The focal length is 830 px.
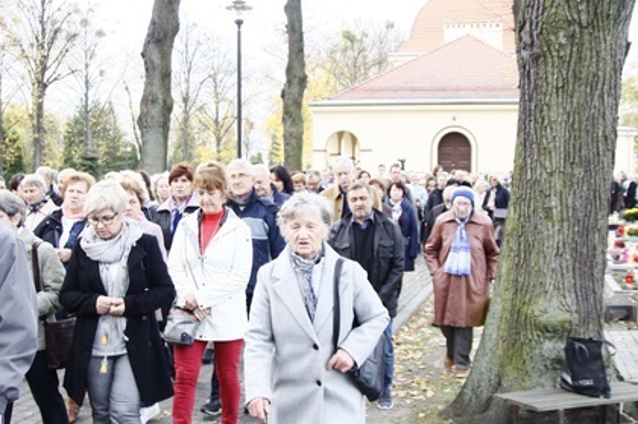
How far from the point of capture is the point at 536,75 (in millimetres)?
6265

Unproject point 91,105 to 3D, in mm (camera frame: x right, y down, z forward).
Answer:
(-12980, -6070, 47755)

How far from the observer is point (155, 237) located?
212 inches

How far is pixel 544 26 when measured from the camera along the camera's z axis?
243 inches

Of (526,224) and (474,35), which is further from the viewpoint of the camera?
(474,35)

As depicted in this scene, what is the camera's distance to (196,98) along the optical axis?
179 ft

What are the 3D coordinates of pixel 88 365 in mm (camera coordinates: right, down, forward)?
(-1409, 940, 5089)

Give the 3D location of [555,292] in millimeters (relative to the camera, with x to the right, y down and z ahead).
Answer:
(1760, 601, 6199)

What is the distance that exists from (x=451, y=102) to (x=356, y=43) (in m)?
28.3

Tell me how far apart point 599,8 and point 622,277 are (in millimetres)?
8843

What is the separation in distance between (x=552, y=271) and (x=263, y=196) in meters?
2.88

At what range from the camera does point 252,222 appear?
7.20 meters

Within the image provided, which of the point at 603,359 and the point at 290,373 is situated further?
the point at 603,359

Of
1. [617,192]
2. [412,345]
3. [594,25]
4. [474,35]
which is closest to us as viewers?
[594,25]

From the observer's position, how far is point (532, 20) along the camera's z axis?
6.29 m

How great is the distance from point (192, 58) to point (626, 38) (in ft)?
159

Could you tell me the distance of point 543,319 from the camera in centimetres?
619

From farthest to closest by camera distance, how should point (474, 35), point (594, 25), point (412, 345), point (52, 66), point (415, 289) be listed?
1. point (474, 35)
2. point (52, 66)
3. point (415, 289)
4. point (412, 345)
5. point (594, 25)

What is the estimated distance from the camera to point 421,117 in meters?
43.2

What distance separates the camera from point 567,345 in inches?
232

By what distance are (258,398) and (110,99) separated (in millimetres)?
48613

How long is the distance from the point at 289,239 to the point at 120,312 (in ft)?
4.11
